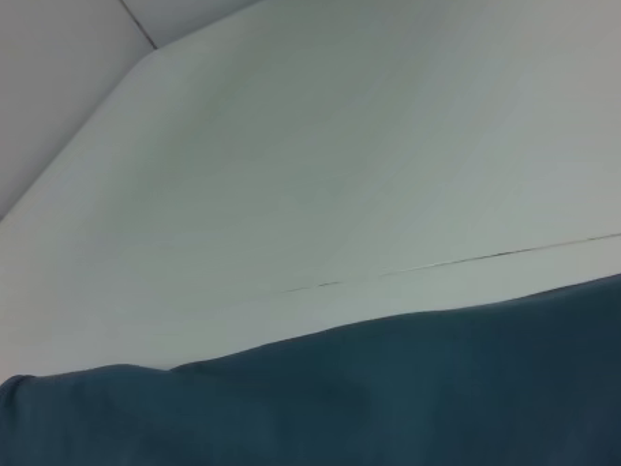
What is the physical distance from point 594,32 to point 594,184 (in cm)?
16.8

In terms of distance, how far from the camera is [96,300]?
692 mm

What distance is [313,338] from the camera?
1.585ft

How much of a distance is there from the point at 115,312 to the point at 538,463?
40.5 cm

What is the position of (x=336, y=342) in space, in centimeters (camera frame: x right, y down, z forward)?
(1.5, 6.2, 46.8)

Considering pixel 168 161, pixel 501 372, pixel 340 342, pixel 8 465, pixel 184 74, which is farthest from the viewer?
pixel 184 74

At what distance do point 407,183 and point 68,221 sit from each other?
1.499 feet

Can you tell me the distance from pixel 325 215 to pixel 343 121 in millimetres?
128

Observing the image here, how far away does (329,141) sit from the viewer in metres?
0.671

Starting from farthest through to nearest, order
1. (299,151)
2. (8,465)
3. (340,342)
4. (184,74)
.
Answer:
(184,74)
(299,151)
(8,465)
(340,342)

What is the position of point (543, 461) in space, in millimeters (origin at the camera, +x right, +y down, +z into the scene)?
(91, 89, 332)

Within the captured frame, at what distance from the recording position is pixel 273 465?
16.41 inches

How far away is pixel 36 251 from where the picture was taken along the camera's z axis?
34.11 inches

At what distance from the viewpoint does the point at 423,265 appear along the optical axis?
48.0 cm

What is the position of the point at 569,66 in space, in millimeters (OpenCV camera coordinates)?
(171, -111, 555)

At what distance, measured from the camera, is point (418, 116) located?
2.032 feet

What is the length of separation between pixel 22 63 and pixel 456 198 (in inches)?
30.50

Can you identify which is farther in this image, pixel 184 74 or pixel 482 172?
pixel 184 74

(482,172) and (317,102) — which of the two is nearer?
(482,172)

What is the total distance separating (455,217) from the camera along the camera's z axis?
1.636 feet

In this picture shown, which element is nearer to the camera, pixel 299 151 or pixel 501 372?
pixel 501 372

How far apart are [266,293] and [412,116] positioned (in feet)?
0.596

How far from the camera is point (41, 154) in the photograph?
1.101m
